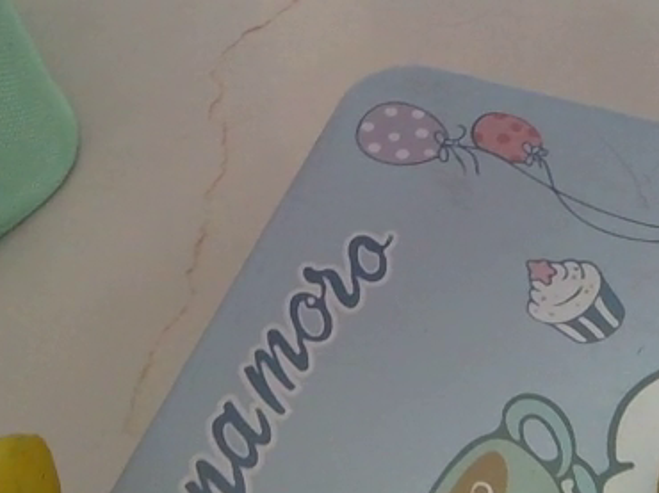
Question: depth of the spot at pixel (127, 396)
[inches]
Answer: Approx. 7.4 in

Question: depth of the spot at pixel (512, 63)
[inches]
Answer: Approx. 9.5 in

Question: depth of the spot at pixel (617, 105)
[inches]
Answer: Approx. 9.0 in

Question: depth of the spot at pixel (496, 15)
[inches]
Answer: Approx. 10.1 in

